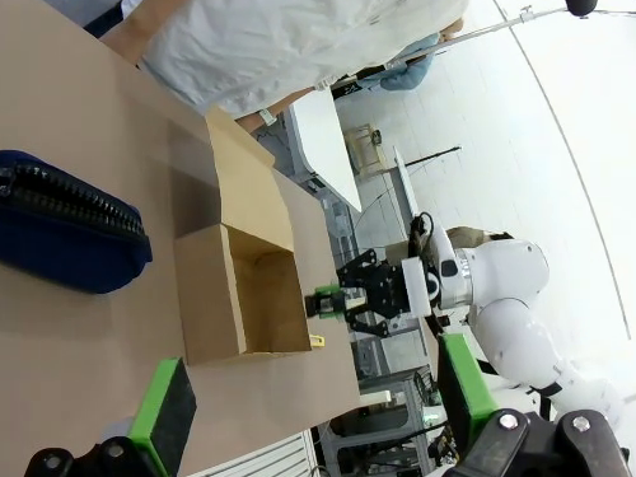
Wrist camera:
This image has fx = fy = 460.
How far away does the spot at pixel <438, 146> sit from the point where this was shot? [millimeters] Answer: That's 4478 millimeters.
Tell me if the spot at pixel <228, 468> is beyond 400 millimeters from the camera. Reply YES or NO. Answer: YES.
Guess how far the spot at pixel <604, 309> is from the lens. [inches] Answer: Looks like 139.0 inches.
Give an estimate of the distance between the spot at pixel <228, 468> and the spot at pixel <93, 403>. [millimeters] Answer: 467 millimeters
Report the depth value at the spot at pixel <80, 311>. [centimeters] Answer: Somewhere near 44.6 centimeters.
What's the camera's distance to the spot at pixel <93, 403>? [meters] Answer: Depth: 0.422 meters.
